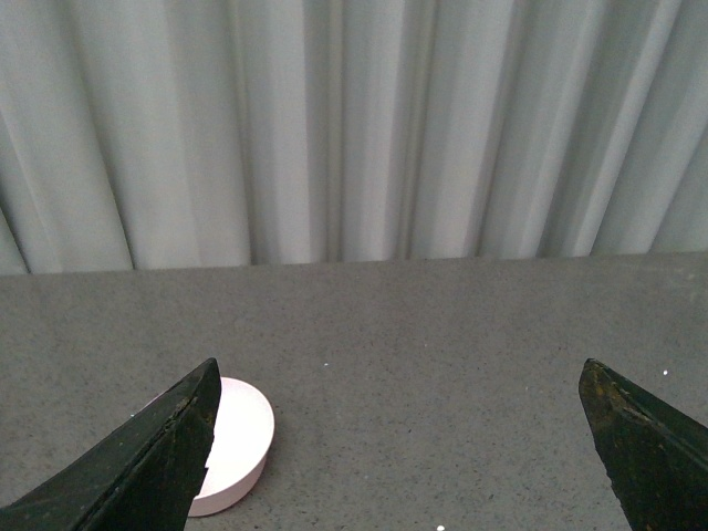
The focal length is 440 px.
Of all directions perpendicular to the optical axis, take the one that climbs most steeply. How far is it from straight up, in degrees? 30°
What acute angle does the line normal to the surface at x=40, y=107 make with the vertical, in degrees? 86°
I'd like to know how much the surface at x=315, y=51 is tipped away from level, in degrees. 88°
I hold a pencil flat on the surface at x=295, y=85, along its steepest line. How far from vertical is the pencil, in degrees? 4°
